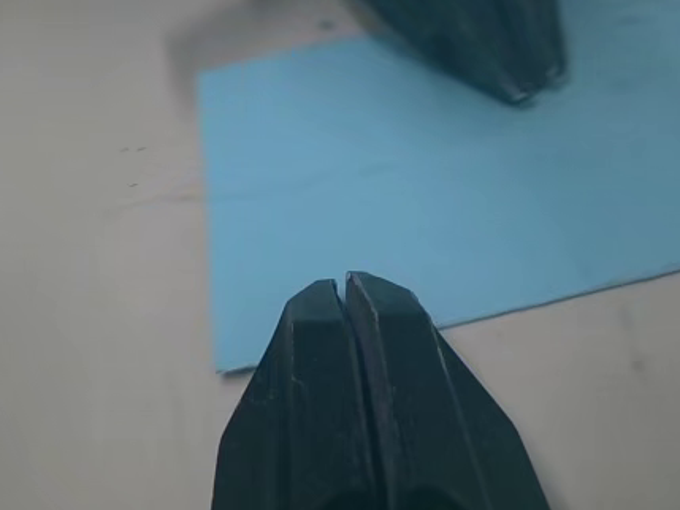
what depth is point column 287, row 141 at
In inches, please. 4.8 inches.
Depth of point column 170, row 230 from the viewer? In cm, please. 11.6 centimetres.
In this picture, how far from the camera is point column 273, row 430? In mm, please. 66 millimetres.
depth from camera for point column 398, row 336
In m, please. 0.077 metres.
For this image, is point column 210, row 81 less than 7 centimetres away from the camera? No.
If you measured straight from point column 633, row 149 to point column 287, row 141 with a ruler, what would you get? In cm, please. 6.1 centimetres.
